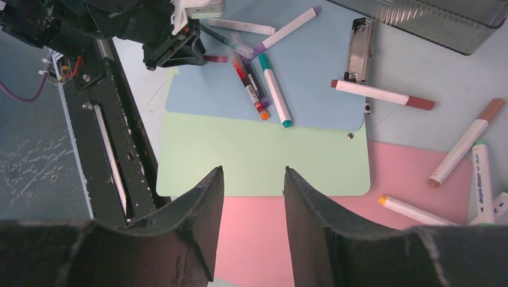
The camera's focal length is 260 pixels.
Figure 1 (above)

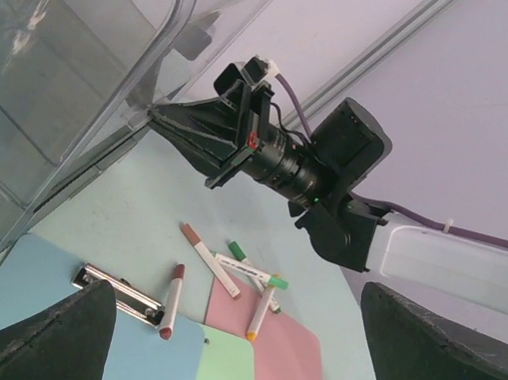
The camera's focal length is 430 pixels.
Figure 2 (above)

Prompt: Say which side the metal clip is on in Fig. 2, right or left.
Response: Left.

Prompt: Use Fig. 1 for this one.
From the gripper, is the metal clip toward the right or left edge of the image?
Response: Right.

